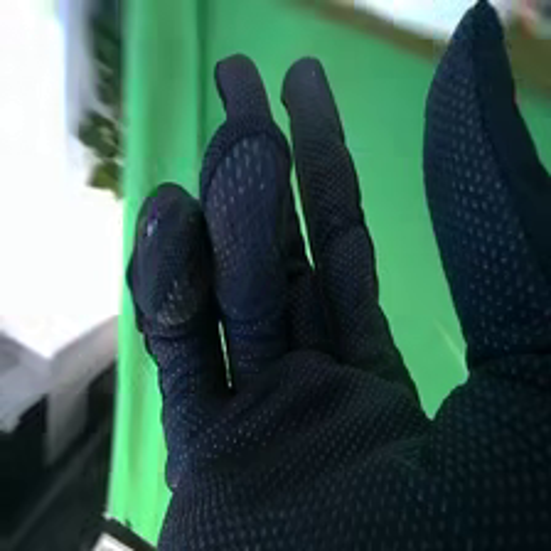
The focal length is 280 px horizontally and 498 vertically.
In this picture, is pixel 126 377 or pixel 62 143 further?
pixel 62 143

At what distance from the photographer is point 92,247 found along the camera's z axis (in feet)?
9.86

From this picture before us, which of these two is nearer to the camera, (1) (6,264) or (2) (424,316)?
(2) (424,316)

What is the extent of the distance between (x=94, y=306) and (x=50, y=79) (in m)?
1.42

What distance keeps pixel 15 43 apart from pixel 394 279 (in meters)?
3.12

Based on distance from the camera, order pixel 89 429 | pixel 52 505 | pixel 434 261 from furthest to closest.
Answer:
pixel 89 429 → pixel 52 505 → pixel 434 261

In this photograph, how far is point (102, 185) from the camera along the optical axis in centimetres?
283.3

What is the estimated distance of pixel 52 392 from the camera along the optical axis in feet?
9.23

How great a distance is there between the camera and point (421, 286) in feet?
2.29

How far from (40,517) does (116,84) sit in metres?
2.23

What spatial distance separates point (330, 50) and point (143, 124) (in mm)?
546

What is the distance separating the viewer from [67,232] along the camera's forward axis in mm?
2700

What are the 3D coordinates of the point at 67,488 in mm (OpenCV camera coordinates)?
(-1865, 1073, 2439)

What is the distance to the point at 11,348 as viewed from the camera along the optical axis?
269.8 cm

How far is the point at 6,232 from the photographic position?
2548 mm

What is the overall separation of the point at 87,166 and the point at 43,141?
37.0cm

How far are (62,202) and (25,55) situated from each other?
2.351 feet

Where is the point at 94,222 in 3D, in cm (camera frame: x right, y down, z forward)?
(-198.5, -30.7, 298.4)

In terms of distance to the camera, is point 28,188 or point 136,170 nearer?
point 136,170

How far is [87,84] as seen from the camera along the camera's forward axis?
8.467ft

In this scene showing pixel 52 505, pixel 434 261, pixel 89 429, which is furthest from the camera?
pixel 89 429

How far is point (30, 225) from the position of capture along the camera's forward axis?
253.8 centimetres

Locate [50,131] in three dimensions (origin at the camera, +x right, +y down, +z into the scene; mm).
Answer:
(-1999, -699, 2416)
